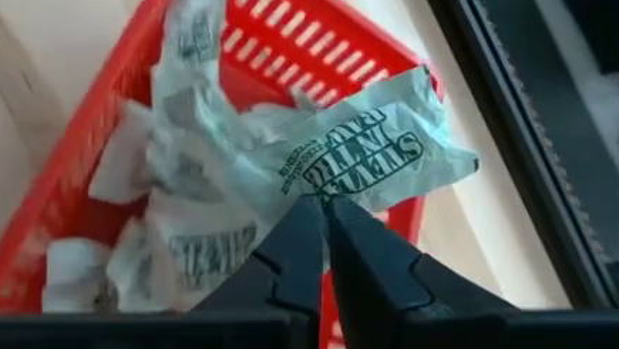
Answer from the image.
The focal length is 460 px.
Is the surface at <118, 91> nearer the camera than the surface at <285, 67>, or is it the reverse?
surface at <118, 91>
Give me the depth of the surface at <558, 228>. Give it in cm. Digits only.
28.8
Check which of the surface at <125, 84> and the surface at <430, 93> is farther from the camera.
surface at <125, 84>
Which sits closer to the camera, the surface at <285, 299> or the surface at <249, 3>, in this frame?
surface at <285, 299>
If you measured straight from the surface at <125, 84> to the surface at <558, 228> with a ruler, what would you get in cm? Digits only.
26.2
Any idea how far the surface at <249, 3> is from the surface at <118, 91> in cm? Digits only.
6.4
